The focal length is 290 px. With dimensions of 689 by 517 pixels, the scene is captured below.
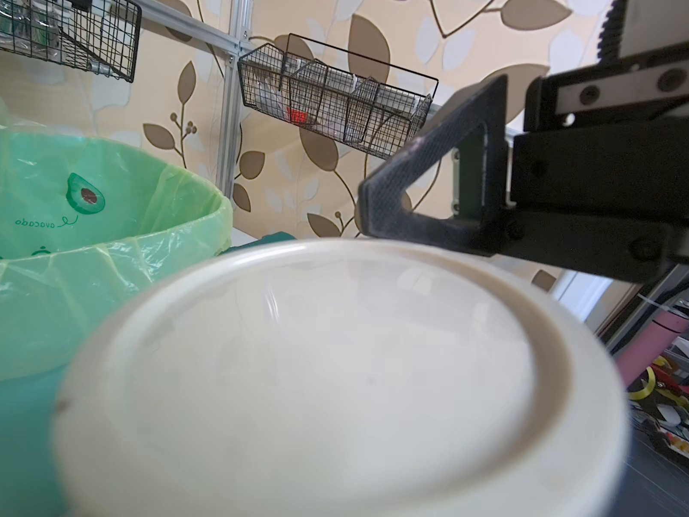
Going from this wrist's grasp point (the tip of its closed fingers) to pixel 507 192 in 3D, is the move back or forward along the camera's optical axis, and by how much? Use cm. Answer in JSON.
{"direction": "forward", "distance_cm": 4.0}

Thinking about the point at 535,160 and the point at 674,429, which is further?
the point at 674,429

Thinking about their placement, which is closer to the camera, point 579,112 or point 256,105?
point 579,112

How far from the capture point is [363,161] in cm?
70.8

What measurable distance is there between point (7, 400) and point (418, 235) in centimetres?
25.4

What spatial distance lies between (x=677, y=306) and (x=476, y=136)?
0.76 meters

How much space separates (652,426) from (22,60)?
123.8cm

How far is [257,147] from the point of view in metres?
0.80

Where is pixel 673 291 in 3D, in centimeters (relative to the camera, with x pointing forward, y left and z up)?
(54.4, -61.8, -5.7)

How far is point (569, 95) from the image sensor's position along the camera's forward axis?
11.7 centimetres

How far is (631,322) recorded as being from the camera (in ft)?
1.89

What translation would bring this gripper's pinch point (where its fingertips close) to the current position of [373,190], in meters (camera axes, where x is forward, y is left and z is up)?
(-0.004, -0.010, 0.070)

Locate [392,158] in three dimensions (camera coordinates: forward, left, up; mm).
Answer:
(95, -16, 31)

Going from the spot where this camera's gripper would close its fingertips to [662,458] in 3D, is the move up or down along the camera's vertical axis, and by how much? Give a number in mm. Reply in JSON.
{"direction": "down", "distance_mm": 297}

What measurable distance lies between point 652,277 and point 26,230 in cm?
46.6

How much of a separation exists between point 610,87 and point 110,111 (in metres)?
0.71

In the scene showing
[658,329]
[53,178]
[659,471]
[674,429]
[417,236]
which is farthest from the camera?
[674,429]

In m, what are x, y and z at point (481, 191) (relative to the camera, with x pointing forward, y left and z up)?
(0.124, -0.059, 0.027)

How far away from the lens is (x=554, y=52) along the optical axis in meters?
0.52

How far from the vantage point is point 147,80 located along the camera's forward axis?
0.57 metres

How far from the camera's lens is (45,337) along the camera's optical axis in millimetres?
155

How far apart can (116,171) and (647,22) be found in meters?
0.43

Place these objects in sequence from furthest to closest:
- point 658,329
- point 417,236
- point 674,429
point 674,429, point 658,329, point 417,236

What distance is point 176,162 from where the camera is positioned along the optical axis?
0.69 m

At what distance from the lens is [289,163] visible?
2.562 ft

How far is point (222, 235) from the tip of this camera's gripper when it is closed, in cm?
20.8

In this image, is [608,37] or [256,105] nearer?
[608,37]
